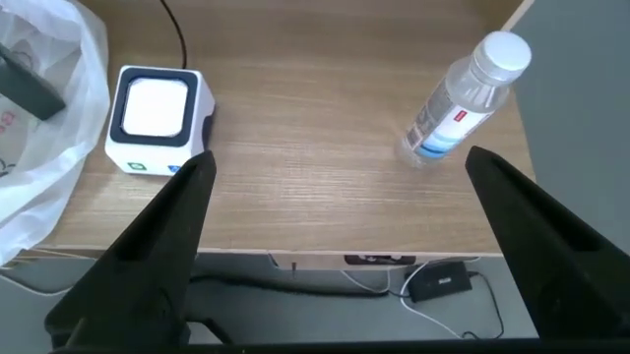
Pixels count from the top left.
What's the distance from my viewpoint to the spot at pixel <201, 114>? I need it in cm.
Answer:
37.3cm
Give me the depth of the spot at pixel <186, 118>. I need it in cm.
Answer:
35.3cm
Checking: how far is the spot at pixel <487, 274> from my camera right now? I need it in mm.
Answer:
1123mm
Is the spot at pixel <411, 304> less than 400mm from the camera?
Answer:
no
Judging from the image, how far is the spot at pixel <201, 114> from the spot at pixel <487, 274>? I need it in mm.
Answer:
1129mm
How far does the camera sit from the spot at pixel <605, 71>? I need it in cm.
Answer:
146.7cm
